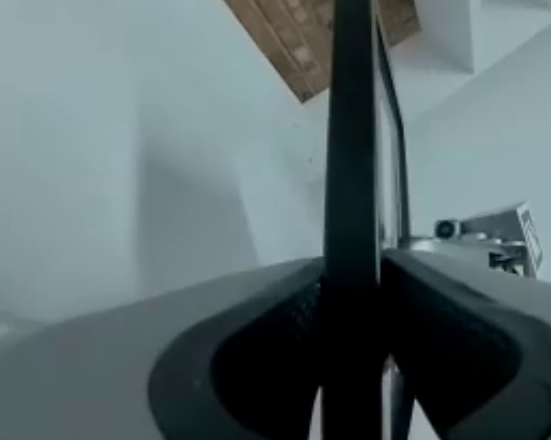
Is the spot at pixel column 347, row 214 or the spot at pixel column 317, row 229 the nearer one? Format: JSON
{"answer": "spot at pixel column 347, row 214"}

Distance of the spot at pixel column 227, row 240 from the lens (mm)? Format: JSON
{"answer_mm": 359}

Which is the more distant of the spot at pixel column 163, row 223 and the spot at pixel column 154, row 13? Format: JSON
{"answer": "spot at pixel column 154, row 13"}

